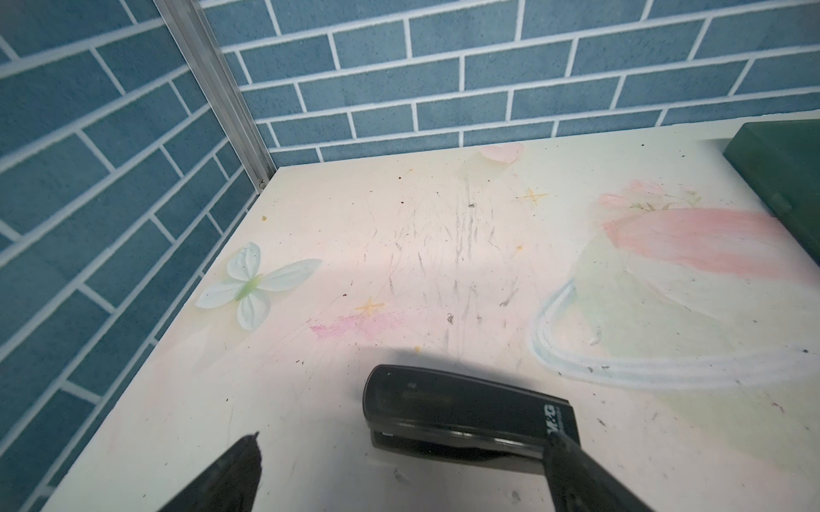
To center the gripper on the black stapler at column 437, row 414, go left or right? right
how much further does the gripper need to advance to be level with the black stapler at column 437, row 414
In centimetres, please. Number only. 2.9
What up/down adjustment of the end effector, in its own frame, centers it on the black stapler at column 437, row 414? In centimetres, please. down by 2.5
